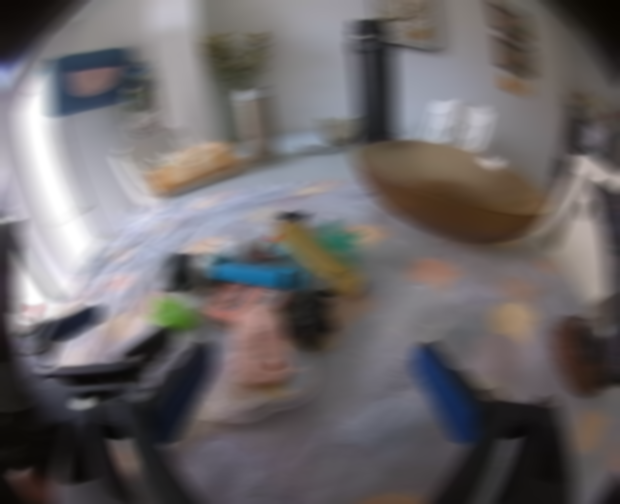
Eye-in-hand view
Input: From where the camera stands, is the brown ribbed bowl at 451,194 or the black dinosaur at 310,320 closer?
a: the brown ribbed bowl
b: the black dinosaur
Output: b
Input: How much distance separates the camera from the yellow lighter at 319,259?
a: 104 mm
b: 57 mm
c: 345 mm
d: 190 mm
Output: d
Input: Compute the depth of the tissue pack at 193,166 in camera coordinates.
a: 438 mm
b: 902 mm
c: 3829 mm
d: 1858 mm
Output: a
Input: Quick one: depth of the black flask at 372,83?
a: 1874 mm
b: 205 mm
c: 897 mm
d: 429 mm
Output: d
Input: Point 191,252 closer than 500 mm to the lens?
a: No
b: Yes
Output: b
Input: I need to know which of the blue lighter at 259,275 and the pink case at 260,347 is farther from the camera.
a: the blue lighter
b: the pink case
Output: a
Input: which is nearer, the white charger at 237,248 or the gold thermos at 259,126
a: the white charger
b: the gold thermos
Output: a
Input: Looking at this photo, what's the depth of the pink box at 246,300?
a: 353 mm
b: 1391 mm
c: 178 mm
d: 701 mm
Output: c
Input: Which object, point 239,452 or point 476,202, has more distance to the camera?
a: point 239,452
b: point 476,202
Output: b
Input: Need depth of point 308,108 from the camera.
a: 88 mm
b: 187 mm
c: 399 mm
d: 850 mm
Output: d
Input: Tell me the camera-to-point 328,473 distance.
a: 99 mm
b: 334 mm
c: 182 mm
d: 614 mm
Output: a
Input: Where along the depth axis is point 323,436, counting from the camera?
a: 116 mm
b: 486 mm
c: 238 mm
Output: a
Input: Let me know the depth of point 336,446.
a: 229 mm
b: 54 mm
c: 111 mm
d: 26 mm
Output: c
